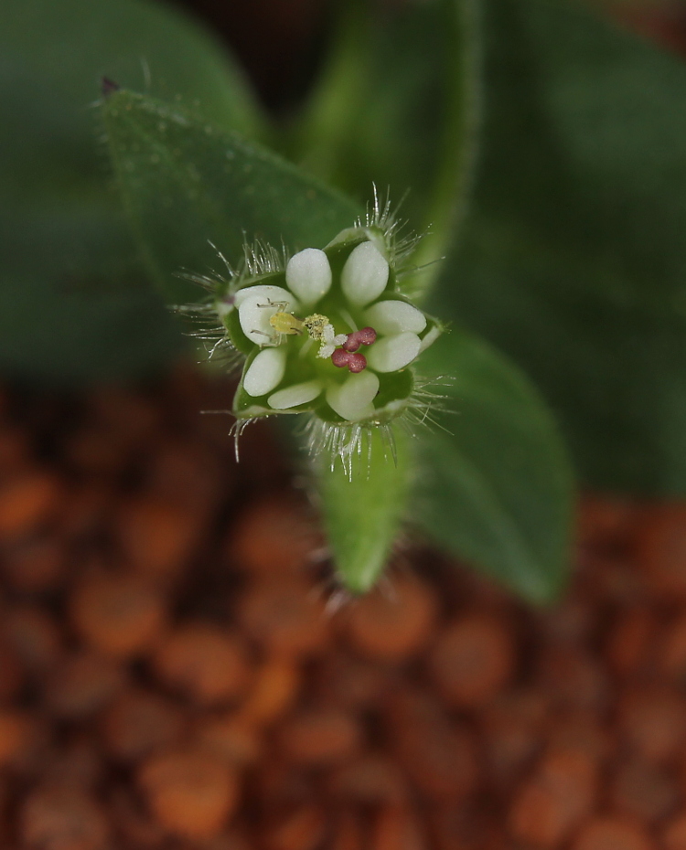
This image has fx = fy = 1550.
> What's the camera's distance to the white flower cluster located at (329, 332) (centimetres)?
About 4.4 centimetres.
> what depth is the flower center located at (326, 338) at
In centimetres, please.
Its depth is about 4.4 centimetres.
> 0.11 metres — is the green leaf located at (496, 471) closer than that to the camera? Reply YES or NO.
YES
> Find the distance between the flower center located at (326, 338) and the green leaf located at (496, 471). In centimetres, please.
Close to 1.7 centimetres.
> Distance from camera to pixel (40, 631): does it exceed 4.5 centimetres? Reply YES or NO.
YES
